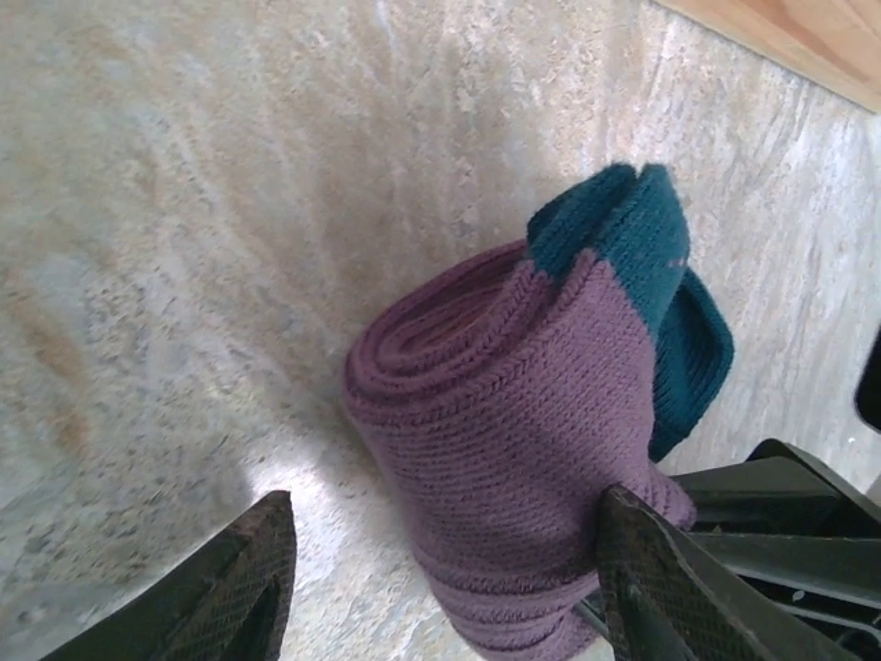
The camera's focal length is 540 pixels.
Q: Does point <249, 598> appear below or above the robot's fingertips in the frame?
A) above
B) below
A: B
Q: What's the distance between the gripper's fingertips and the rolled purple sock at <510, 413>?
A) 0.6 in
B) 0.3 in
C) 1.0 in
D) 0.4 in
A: C
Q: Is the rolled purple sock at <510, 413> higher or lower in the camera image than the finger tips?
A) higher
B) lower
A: A
